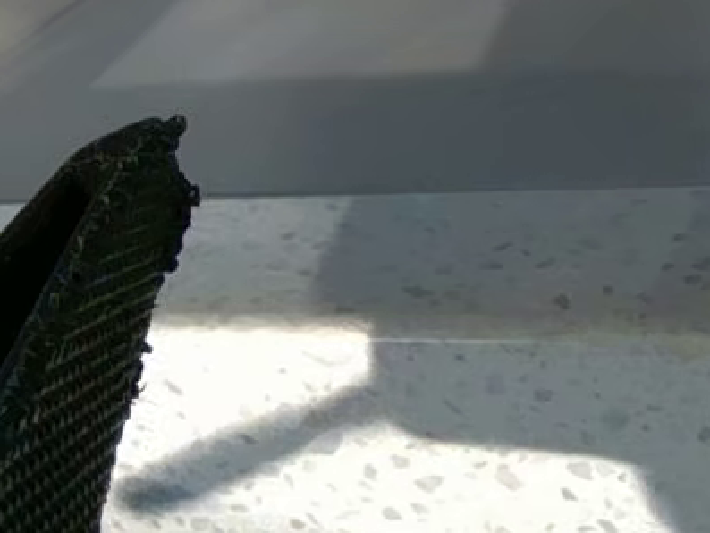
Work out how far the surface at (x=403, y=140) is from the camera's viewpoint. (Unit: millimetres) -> Approximately 273mm.
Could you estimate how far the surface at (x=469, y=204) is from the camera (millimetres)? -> Estimated at 199mm.
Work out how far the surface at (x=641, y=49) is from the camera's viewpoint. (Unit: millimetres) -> Roughly 287mm.
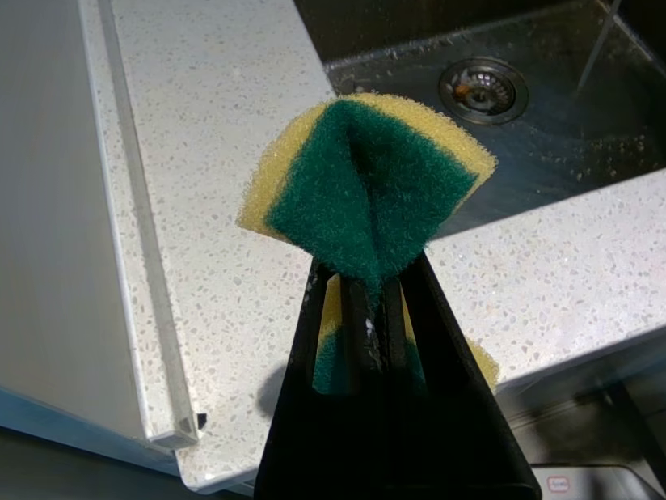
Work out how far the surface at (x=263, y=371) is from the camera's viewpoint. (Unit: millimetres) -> Approximately 306mm.
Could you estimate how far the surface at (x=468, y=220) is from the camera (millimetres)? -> Estimated at 604mm.
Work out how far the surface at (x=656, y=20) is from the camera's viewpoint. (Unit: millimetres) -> Roughly 703mm.
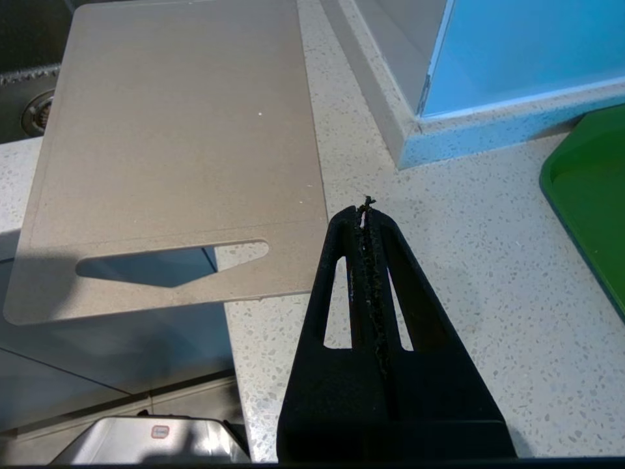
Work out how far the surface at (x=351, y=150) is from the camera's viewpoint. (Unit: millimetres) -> Approximately 391mm.
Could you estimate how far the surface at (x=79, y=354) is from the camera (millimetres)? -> Estimated at 707mm.
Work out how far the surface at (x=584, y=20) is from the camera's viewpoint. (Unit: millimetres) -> Roughly 297mm.
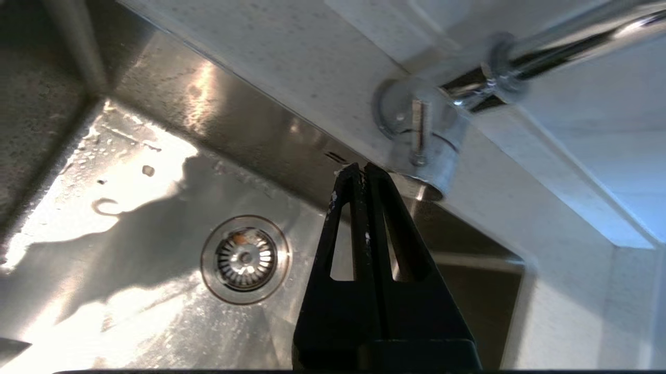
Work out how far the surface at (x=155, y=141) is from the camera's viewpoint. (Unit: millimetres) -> Approximately 410mm.
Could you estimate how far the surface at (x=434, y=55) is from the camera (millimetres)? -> Estimated at 268mm.
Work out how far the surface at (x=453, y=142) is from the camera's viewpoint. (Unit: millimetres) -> Roughly 211mm.
